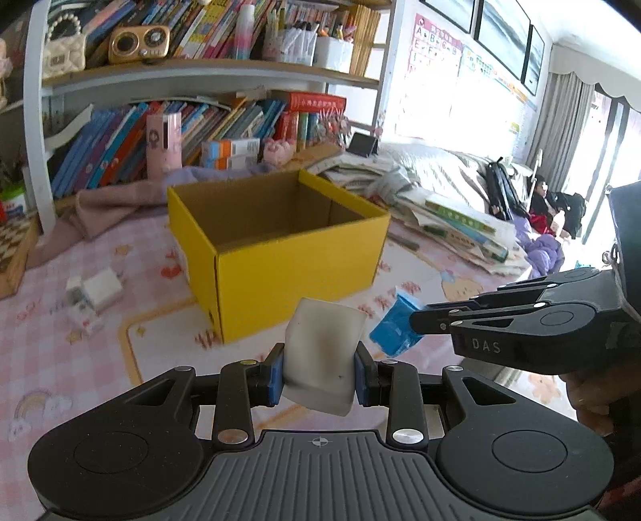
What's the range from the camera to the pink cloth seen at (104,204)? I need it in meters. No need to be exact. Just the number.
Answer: 0.48
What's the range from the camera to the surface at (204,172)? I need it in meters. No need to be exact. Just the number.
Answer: 0.62
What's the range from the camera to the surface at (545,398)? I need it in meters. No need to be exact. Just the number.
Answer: 1.12
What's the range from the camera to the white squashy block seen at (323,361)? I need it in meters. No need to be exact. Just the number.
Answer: 0.13
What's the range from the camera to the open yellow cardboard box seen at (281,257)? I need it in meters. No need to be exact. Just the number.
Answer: 0.30
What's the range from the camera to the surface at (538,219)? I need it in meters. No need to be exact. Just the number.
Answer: 1.88
